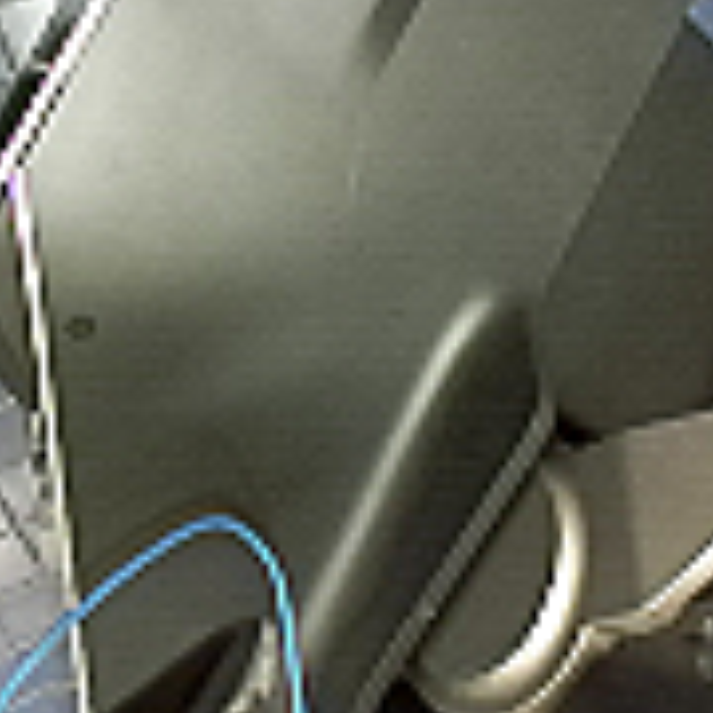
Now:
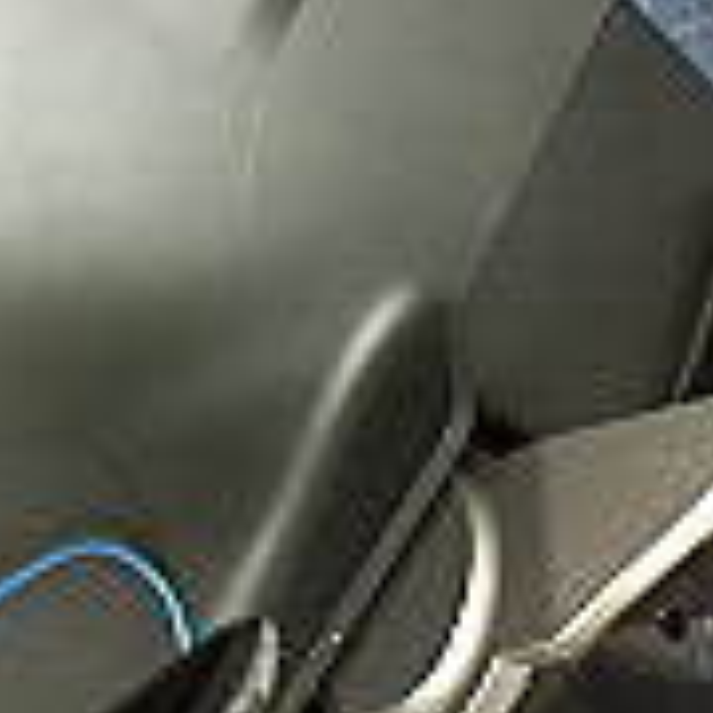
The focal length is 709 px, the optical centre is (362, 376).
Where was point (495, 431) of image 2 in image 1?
[562, 426]
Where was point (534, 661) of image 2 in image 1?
[622, 630]
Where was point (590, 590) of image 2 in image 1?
[676, 566]
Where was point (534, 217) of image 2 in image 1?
[601, 225]
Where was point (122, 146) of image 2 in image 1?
[246, 161]
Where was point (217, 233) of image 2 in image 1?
[325, 240]
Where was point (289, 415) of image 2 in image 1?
[383, 407]
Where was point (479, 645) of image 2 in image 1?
[566, 621]
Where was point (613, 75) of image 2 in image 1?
[677, 90]
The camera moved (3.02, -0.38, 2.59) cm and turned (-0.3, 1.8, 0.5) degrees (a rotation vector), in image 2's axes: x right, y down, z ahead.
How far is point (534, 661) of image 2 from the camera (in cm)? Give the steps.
In image 1: (622, 630)
Lens distortion: small
Corrected for the turn = (622, 630) rotated by (0.3, -1.8, -0.5) degrees = (599, 621)
Parallax in x = 599 - 534 = 65 px
Pixels from centre = 599 - 362 = 237 px
Depth = (focal length × move right - pixels from centre × move ahead) / parallax = (709 × 3.02 - 237 × 2.59) / 65 = (2141.18 - 613.83) / 65 = 1527.35 / 65 = 23.5 cm
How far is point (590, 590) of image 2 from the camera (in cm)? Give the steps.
In image 1: (676, 566)
Lens distortion: small
Corrected for the turn = (676, 566) rotated by (0.3, -1.8, -0.5) degrees = (651, 557)
Parallax in x = 651 - 590 = 61 px
Pixels from centre = 651 - 362 = 289 px
Depth = (focal length × move right - pixels from centre × move ahead) / parallax = (709 × 3.02 - 289 × 2.59) / 61 = (2141.18 - 748.51) / 61 = 1392.67 / 61 = 22.8 cm
